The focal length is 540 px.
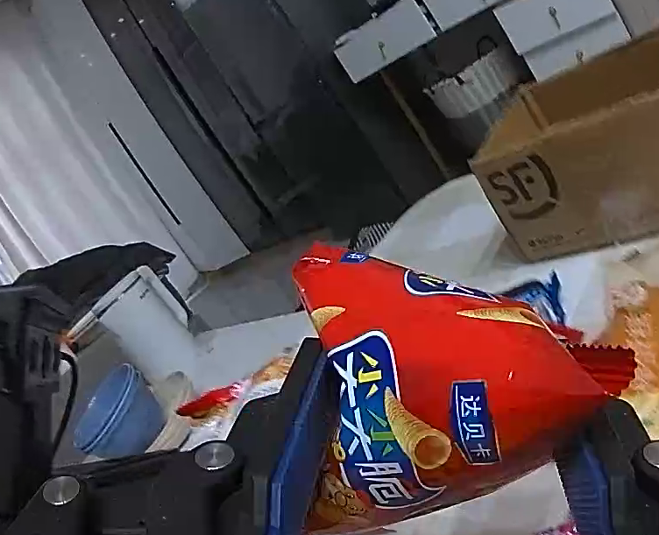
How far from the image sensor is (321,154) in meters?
2.558

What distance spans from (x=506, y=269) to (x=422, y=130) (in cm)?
188.4

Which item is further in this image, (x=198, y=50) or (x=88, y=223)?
(x=88, y=223)

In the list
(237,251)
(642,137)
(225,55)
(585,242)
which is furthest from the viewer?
(237,251)

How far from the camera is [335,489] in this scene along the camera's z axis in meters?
0.106

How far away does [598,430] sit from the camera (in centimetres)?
8.5

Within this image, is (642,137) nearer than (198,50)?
Yes

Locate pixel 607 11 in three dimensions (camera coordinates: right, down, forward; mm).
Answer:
(850, -803, 1377)

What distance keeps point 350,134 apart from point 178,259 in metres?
2.229

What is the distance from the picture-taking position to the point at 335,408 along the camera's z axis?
0.110 meters

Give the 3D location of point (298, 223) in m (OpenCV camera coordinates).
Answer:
(-0.180, -0.248, 3.084)

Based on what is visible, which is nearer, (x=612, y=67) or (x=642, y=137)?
(x=642, y=137)

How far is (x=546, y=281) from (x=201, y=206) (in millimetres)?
3402

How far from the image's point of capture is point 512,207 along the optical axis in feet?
1.395

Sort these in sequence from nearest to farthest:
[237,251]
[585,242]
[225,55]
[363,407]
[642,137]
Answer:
[363,407] < [642,137] < [585,242] < [225,55] < [237,251]

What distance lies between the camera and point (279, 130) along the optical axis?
2.634m

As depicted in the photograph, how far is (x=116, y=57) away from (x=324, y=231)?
1.851m

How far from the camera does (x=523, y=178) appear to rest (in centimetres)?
40.0

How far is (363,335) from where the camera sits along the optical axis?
11.0 centimetres

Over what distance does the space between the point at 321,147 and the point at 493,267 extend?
2.119m

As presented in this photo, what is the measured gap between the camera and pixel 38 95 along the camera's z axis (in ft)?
11.597

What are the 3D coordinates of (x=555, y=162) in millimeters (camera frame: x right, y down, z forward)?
(169, -78, 373)

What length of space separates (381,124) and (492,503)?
7.170ft
